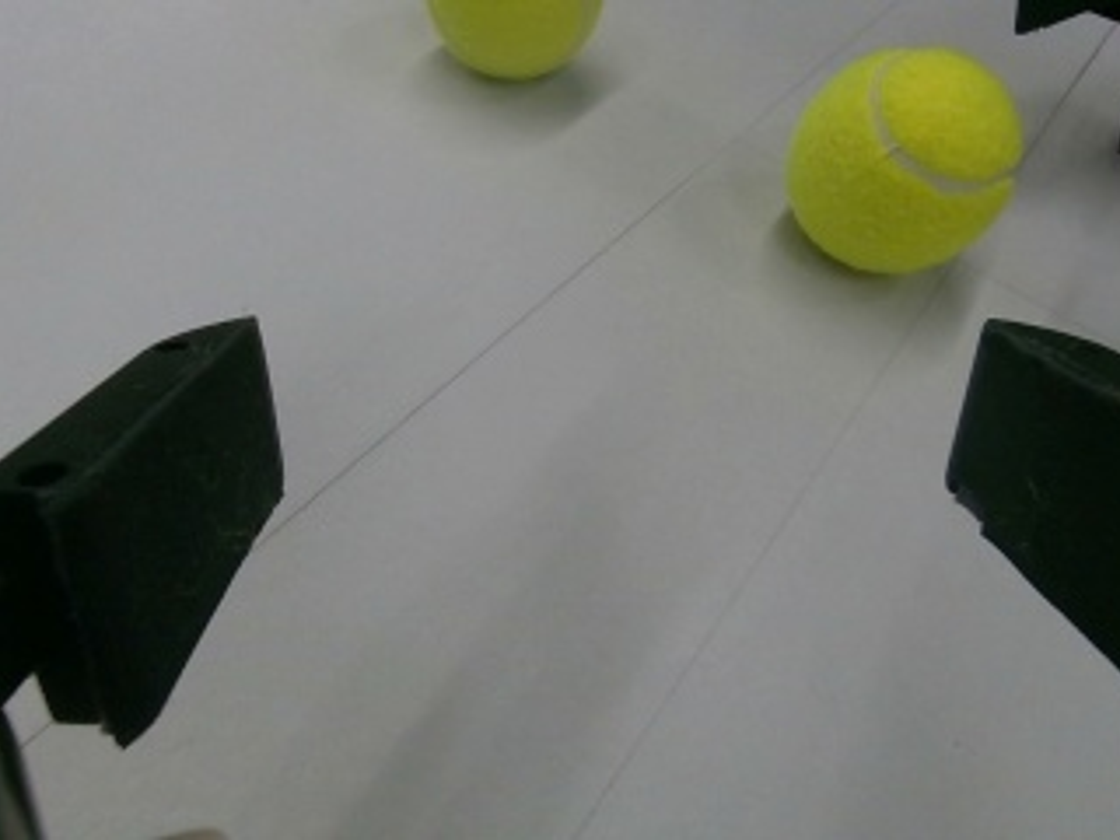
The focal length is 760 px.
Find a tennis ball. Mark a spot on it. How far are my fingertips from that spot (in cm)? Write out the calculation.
Where the fingertips would meet: at (600, 387), depth ≈ 10.8 cm
Tennis ball: at (904, 148), depth ≈ 20.8 cm
Forward = object depth - fingertip depth = 20.8 - 10.8 = 10.0 cm
Right of the fingertips ≈ 8.8 cm
Down from the fingertips ≈ -7.0 cm
Distance = √(forward² + right² + down²) = √(10.0² + 8.8² + (-7.0)²) = 15.0 cm
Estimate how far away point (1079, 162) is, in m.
0.318
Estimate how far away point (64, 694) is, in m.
0.065
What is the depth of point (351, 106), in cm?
26.9
